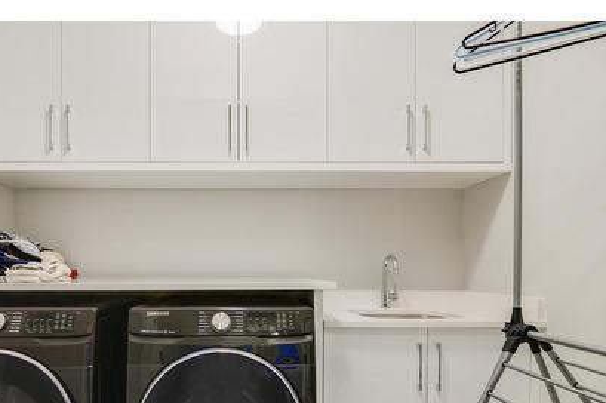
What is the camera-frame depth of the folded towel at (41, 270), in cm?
172.1
